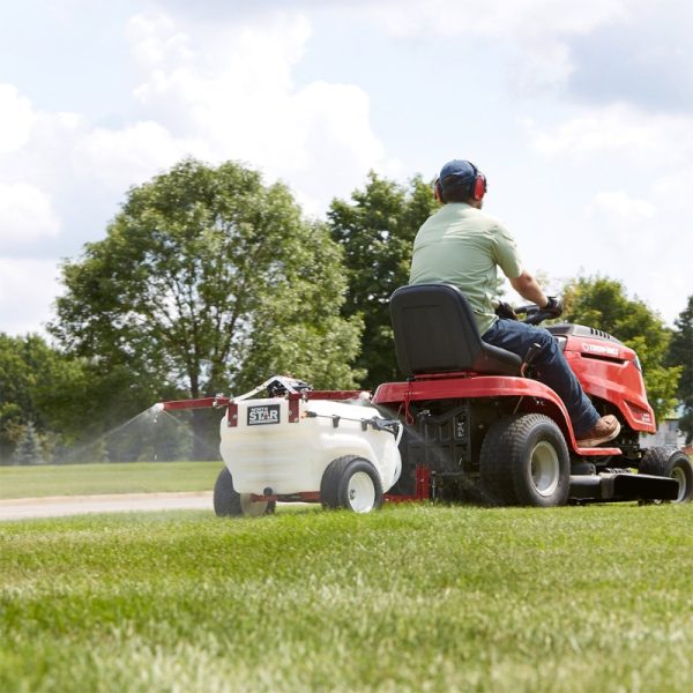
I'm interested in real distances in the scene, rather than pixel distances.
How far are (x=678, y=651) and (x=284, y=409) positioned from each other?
5.03m

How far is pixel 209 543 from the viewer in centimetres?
605

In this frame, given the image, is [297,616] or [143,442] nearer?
[297,616]

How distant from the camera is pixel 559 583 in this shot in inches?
177

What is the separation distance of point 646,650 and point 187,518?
589 centimetres

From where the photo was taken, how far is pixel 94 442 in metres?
52.6

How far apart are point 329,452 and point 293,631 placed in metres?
4.52

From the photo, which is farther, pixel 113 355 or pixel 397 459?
pixel 113 355

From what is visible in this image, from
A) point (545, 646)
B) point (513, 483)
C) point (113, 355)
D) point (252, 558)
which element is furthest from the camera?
point (113, 355)

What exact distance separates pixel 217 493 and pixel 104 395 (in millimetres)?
30996

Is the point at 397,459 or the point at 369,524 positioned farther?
the point at 397,459

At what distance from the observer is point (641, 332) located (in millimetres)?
58469

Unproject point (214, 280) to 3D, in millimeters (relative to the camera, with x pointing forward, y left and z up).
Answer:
(39406, 4271, 2145)

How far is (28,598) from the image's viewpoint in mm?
4391

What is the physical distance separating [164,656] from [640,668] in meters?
1.22

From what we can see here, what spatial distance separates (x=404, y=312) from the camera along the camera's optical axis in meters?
8.73

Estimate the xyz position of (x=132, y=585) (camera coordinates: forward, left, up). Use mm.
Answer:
(4652, 817, -909)

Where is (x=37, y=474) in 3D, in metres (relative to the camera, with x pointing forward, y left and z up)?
(35.12, 8.89, -3.67)

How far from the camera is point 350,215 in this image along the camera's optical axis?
51.1 metres

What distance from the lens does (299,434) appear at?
8.07 meters

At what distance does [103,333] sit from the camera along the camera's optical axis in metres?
39.7

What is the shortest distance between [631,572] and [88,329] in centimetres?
3660

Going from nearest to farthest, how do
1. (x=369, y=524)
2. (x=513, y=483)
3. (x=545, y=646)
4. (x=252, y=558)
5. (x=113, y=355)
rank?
1. (x=545, y=646)
2. (x=252, y=558)
3. (x=369, y=524)
4. (x=513, y=483)
5. (x=113, y=355)
